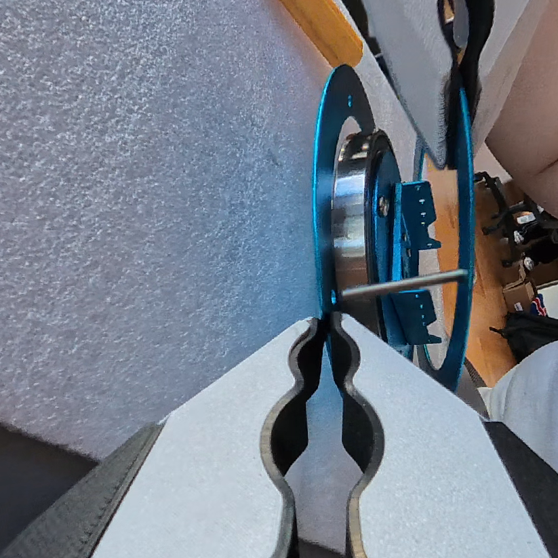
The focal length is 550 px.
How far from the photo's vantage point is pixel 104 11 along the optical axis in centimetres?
17.2

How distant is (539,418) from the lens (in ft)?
1.03

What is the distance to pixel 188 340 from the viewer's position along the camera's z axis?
151 millimetres

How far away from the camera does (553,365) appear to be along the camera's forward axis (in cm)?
34.6

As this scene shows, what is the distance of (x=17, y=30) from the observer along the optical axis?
5.73 inches

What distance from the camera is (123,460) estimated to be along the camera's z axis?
8.8 cm

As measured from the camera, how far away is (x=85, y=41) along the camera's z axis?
16.1 cm

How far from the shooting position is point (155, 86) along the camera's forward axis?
0.18m
